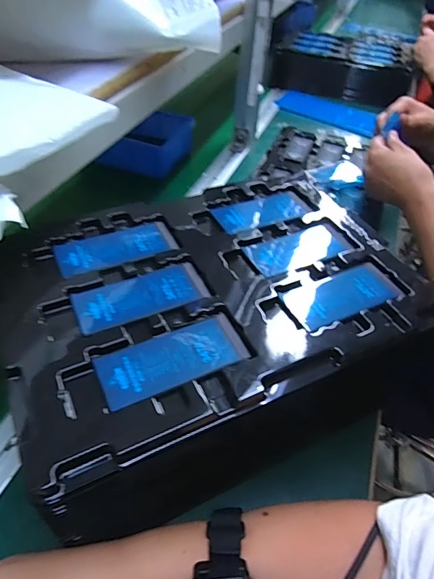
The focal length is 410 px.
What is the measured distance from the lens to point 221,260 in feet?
1.153

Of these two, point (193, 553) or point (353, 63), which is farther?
point (353, 63)

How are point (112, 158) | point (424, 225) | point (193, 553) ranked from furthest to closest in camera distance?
point (112, 158) > point (424, 225) > point (193, 553)

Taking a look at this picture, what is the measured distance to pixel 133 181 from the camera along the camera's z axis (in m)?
0.739

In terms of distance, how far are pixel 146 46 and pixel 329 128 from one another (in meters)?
0.583

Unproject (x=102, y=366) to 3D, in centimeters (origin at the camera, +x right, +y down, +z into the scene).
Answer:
(-7.6, 5.1, 27.2)

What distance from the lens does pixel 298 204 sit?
1.379 ft

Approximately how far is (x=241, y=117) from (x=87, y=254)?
0.559 m

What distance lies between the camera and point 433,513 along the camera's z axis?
290 mm

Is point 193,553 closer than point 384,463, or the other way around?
point 193,553

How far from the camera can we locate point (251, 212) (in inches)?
16.02

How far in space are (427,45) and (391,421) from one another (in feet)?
3.293

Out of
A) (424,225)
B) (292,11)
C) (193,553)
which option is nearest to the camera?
(193,553)

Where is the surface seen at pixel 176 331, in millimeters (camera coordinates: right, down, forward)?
(-29, 31, 299)

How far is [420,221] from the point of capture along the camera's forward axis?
0.531 m

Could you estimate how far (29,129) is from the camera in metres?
0.282

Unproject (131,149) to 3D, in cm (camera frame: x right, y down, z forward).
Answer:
(-14.2, -23.2, 68.1)

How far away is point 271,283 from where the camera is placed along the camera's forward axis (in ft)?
1.099

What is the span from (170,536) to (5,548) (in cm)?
13.8

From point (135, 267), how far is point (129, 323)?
6.0 centimetres

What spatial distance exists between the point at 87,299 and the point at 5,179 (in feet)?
0.350

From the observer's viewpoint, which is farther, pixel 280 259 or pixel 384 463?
pixel 384 463

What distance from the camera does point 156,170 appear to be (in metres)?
0.710
